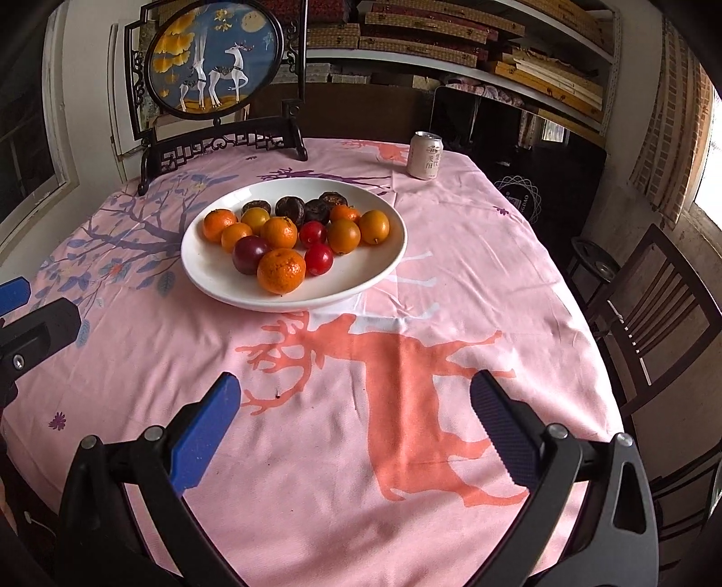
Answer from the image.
Out of the surface at 384,325 and the surface at 452,129, the one further from the camera is the surface at 452,129.
The camera sees the surface at 312,372 at a depth of 8.3 inches.
Judging by eye, the surface at 391,350 is 8.9 inches from the camera.
The nearer to the camera, of the surface at 253,478 and the surface at 443,422, is the surface at 253,478.
Seen from the camera, the surface at 254,287 lies at a depth of 10.2 inches.
From the surface at 384,325 to the surface at 452,129 it is 43.4 inches.
Going straight from the surface at 253,478 to the surface at 391,350 covers 5.8 inches.
